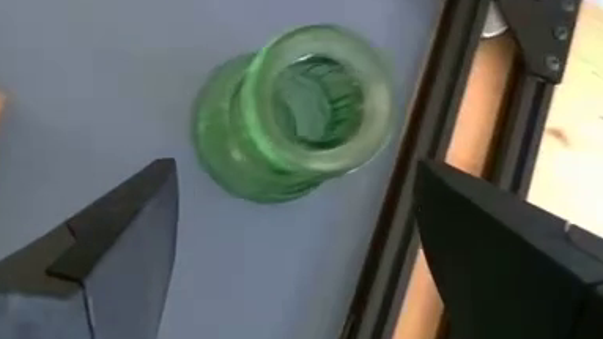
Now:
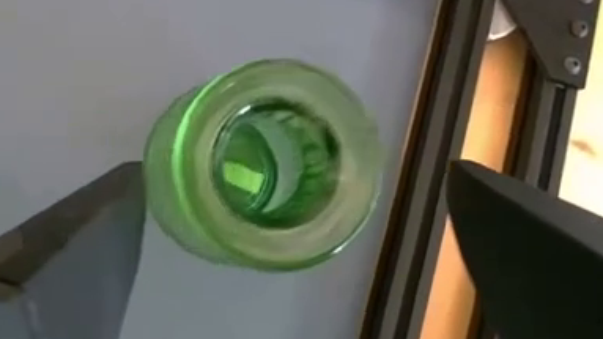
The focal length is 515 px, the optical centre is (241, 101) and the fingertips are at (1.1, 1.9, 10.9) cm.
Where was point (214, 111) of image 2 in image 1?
[278, 58]
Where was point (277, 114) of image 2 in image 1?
[323, 66]
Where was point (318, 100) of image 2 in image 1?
[356, 58]
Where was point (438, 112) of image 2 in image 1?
[436, 92]
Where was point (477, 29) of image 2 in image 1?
[473, 27]
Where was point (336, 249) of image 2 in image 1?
[355, 168]
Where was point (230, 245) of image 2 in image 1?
[281, 158]
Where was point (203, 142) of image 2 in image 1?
[268, 81]
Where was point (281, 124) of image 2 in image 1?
[324, 75]
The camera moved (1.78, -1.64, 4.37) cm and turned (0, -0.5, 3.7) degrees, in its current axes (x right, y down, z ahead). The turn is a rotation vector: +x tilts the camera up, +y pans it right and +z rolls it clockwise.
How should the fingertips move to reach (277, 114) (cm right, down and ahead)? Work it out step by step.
In image 1: (323, 66)
Lens distortion: small
Without the rotation = (323, 66) rotated by (0, 0.5, -3.7) degrees = (325, 61)
Shift in y = 61 - 114 = -53 px
Pixels from centre = 61 - 101 = -40 px
Depth = (focal length × move down - pixels from centre × move ahead) / shift = (515 × (-1.64) - (-40) × 4.37) / (-53) = (-844.6 - (-174.8)) / (-53) = -669.8 / (-53) = 12.6 cm
Right of the camera = (x - centre x) × depth / focal length = (277 - 241) × 12.6 / 515 = 0.9 cm
Down from the camera = (y - centre y) × depth / focal length = (114 - 101) × 12.6 / 515 = 0.3 cm
From the fingertips = (right, down, depth) - fingertips = (0.9, 0.3, 12.6) - (1.1, 1.9, 10.9) = (-0.2, -1.6, 1.7) cm
Between the fingers? no
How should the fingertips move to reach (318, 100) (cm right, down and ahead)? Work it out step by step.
In image 1: (356, 58)
Lens distortion: small
Without the rotation = (356, 58) rotated by (0, 0.5, -3.7) degrees = (358, 50)
Shift in y = 50 - 100 = -50 px
Pixels from centre = 50 - 101 = -51 px
Depth = (focal length × move down - pixels from centre × move ahead) / shift = (515 × (-1.64) - (-51) × 4.37) / (-50) = (-844.6 - (-222.87)) / (-50) = -621.73 / (-50) = 12.4 cm
Right of the camera = (x - centre x) × depth / focal length = (318 - 241) × 12.4 / 515 = 1.9 cm
Down from the camera = (y - centre y) × depth / focal length = (100 - 101) × 12.4 / 515 = 0.0 cm
From the fingertips = (right, down, depth) - fingertips = (1.9, 0.0, 12.4) - (1.1, 1.9, 10.9) = (0.8, -1.9, 1.5) cm
Between the fingers? no
